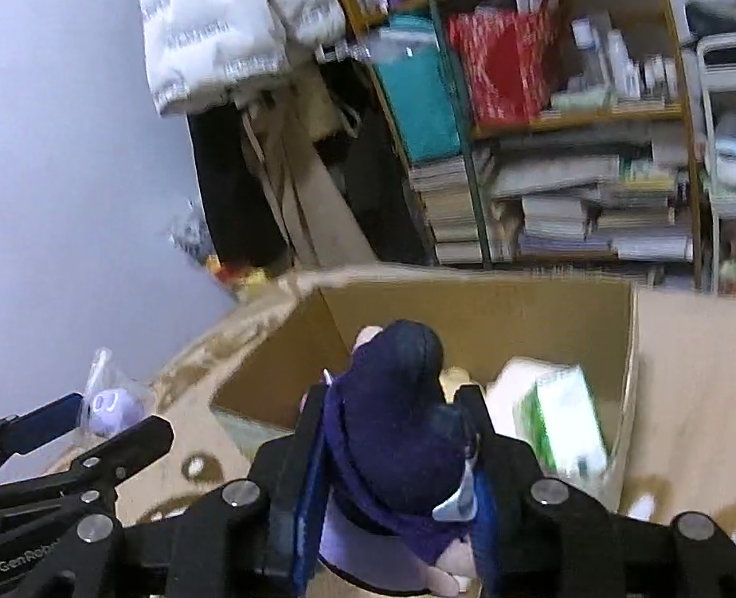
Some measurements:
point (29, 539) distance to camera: 11.9 centimeters
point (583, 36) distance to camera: 84.5 centimeters
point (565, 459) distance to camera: 19.7 centimeters
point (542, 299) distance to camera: 30.5 centimeters
